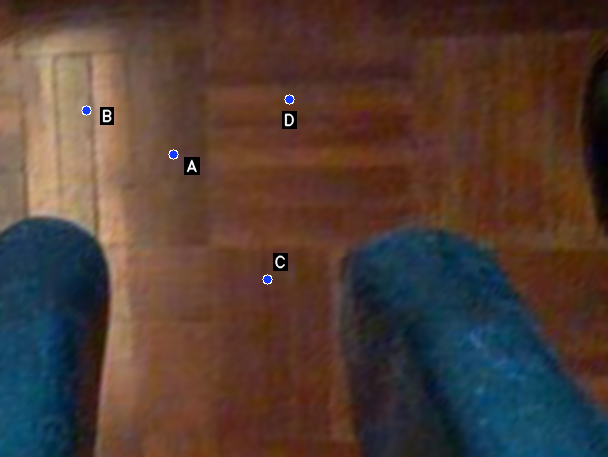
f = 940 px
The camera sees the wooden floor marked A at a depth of 63 centimeters.
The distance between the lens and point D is 62 centimeters.
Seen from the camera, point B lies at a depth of 64 centimeters.
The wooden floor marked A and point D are 9 centimeters apart.
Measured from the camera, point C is 64 centimeters away.
